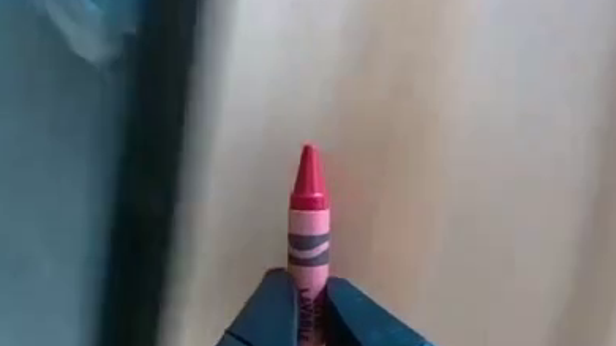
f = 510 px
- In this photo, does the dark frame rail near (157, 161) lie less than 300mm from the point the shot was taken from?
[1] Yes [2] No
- [1] Yes
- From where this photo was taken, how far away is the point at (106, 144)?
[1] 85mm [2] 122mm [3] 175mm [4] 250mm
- [2] 122mm
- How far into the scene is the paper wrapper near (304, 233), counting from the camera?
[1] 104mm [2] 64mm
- [1] 104mm
